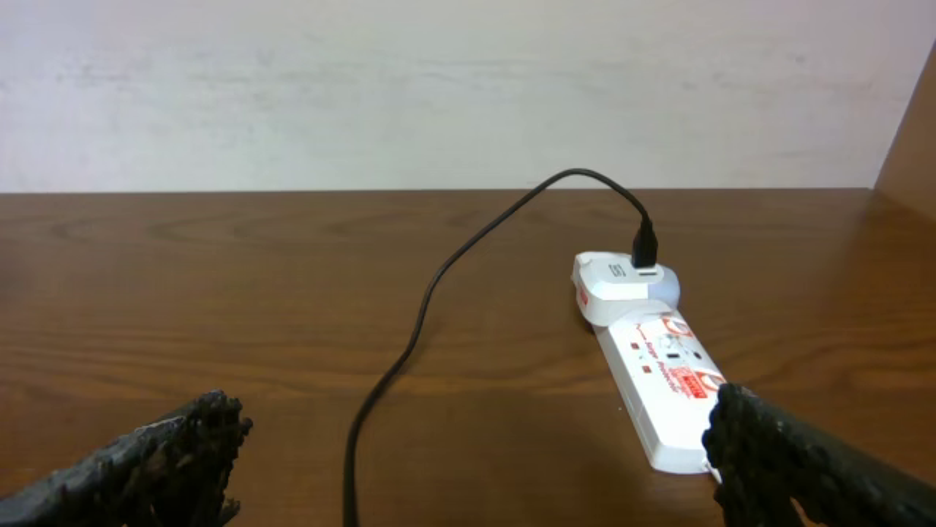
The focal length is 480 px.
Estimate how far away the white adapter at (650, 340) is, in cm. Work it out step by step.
True size ≈ 15.7 cm
Edges: (611, 254), (705, 461)
Size in pixels = √((705 - 611)² + (461 - 254)²) = 227 px
Distance from the camera = focal length · true size / size in pixels = 480 · 15.7 / 227 = 33.2 cm
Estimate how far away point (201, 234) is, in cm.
51.6
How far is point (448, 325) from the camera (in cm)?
37.7
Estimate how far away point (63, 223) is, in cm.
54.8
